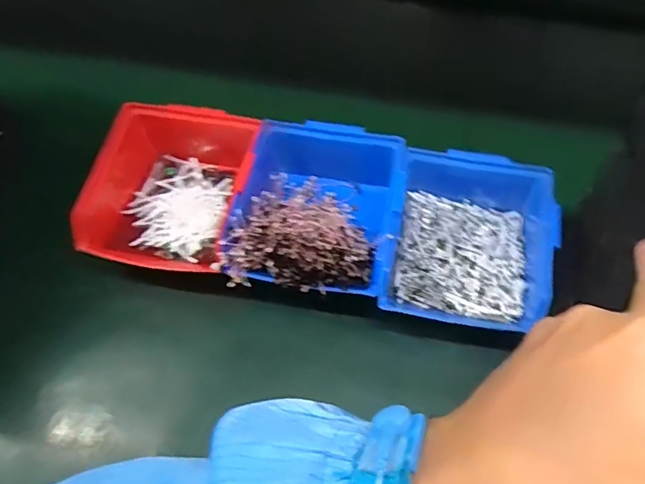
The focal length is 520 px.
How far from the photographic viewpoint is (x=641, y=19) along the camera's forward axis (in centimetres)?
110.0

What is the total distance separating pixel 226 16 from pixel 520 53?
747 mm

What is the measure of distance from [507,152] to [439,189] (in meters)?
1.021

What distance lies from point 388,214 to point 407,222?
0.166 ft

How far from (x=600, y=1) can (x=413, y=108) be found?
0.477m

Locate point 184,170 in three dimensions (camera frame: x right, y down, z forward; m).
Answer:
(-0.120, -0.062, 0.491)

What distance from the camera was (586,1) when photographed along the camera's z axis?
46.00 inches

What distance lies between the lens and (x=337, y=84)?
1.210 meters

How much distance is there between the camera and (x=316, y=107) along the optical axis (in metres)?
1.196

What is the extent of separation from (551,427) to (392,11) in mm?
1194

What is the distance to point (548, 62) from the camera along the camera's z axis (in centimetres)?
126.7

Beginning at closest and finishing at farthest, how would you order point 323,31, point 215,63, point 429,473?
point 429,473, point 215,63, point 323,31

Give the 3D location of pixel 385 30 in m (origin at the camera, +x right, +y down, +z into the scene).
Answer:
(0.155, -0.482, 1.222)

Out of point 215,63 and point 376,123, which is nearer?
point 215,63

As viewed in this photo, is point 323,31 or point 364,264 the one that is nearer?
point 364,264

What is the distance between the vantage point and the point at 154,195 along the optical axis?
47.6cm

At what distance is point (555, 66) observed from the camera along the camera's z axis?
126.5cm

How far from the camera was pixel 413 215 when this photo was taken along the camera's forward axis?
17.65 inches

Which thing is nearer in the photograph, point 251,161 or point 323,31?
point 251,161

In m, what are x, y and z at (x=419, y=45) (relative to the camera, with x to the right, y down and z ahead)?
(0.245, -0.470, 1.270)

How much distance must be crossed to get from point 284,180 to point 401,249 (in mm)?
136

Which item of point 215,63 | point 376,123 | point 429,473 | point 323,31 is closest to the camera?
point 429,473

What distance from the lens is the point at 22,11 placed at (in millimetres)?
577
